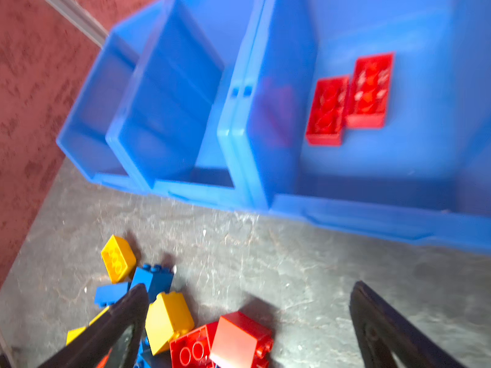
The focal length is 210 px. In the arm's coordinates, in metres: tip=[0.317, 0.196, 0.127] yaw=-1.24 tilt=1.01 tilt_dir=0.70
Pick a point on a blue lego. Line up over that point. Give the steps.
Blue lego: at (109, 293)
Where the gripper would land: (307, 289)
Offset right in the image ≈ -0.241 m
Offset up in the image ≈ -0.004 m
Image right, in the arm's axes = (cos(yaw), sin(yaw)) = (cos(-1.24), sin(-1.24)) = (0.325, -0.946)
Image up, in the arm's axes = (-sin(yaw), cos(yaw)) = (0.946, 0.325)
Move = offset right × image right + offset up × image up = -0.241 × (0.325, -0.946) + (-0.004) × (0.946, 0.325) = (-0.082, 0.227) m
New position = tip + move = (0.317, 0.196) + (-0.082, 0.227) = (0.235, 0.423) m
Length of the move = √((-0.082)² + 0.227²) = 0.241 m
Lined up already (within 0.02 m)? 0.241 ≥ 0.02, so no
